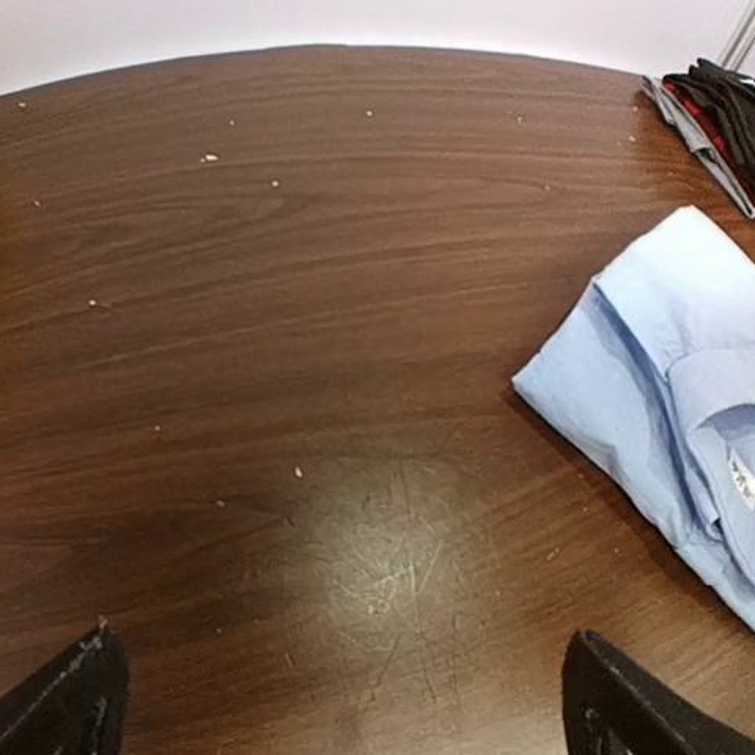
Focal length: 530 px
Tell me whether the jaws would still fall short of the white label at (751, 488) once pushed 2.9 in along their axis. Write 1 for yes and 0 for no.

1

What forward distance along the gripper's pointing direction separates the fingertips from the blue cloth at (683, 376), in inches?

6 in

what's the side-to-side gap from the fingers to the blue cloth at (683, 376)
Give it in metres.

right 0.17 m

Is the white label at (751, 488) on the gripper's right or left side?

right

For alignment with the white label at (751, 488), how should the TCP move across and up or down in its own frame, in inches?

right 8 in, then down 2 in

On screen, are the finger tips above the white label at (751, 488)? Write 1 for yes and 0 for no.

0

